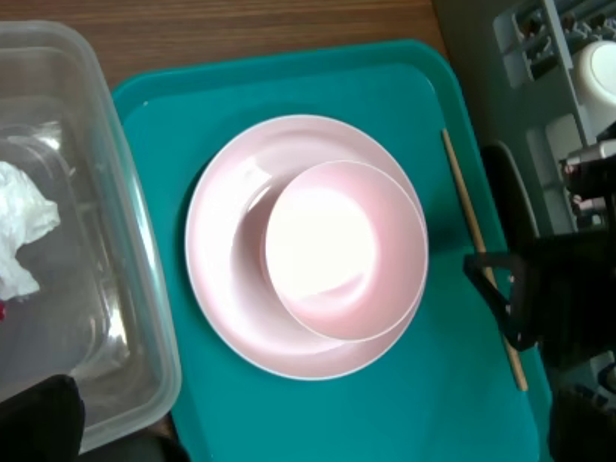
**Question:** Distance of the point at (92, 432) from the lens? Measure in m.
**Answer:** Its depth is about 0.207 meters.

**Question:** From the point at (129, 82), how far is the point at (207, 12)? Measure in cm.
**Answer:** Just about 9.0 centimeters.

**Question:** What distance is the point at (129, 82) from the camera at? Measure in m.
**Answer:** 0.315 meters, roughly.

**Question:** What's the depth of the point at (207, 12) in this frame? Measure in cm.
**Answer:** Estimated at 36.2 centimeters.

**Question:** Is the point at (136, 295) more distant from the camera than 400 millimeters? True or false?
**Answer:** False

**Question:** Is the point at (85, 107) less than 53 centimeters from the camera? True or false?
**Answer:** True

